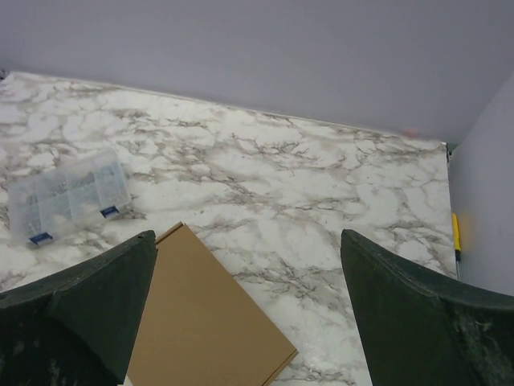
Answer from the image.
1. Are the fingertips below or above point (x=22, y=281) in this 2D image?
above
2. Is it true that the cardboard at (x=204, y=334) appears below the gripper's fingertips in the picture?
yes
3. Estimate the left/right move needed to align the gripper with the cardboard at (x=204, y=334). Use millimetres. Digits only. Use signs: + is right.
-68
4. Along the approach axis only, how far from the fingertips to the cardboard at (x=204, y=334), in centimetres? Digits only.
4.9
